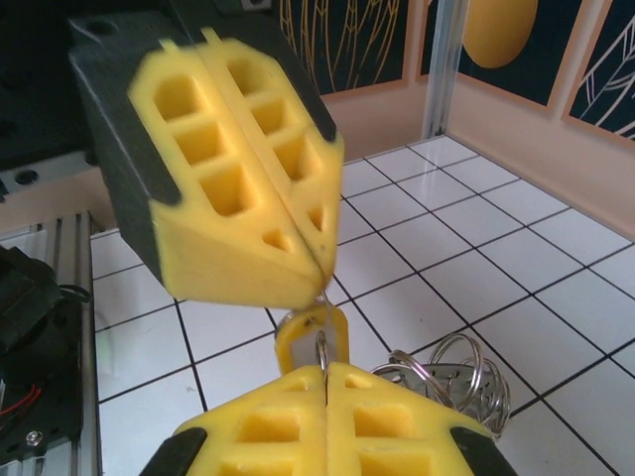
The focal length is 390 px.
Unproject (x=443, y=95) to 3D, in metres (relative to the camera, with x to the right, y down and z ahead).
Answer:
(0.269, -0.313, 0.835)

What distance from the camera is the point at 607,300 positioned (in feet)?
1.547

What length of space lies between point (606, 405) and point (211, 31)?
464mm

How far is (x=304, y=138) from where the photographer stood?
96mm

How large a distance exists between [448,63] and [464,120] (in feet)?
0.389

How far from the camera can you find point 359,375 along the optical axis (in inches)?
3.25

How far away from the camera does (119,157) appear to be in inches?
3.11

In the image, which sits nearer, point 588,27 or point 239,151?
point 239,151

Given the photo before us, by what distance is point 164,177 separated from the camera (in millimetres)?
77

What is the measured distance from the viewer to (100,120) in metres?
0.078

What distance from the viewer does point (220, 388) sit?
0.407 m

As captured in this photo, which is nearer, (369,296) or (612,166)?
(369,296)

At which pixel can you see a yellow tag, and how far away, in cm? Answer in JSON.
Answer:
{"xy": [309, 315], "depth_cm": 9.9}

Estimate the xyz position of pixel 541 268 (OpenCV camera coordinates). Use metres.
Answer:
(0.299, 0.035, 0.519)

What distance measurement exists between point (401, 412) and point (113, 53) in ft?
0.298

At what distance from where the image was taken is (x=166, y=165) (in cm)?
7.8

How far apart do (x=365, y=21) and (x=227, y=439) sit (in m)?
0.769

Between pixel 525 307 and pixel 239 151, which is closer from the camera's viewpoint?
pixel 239 151
